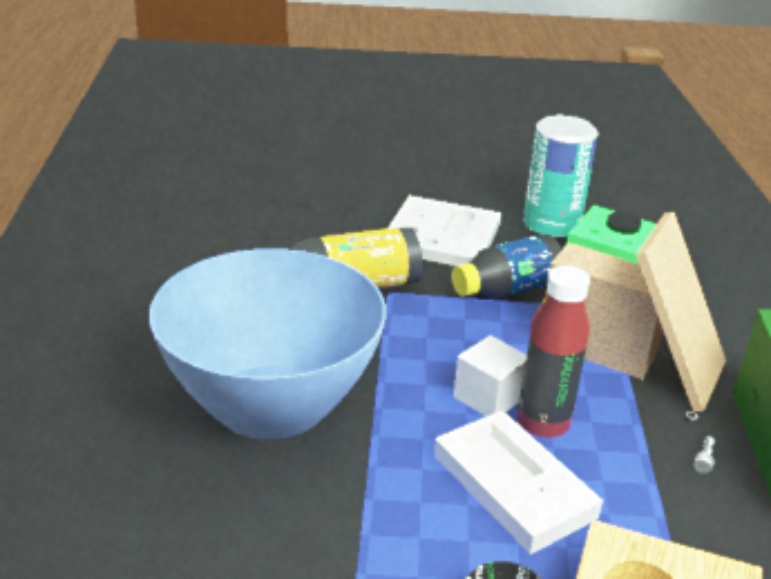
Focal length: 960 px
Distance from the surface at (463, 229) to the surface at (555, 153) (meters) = 0.133
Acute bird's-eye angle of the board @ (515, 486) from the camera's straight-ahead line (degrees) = 34
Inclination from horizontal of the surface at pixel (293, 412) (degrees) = 64
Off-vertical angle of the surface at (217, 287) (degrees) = 19
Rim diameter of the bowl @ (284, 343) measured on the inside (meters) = 0.176
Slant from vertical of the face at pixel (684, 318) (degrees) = 30
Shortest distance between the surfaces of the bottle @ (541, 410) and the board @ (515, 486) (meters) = 0.016
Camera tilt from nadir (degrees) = 57
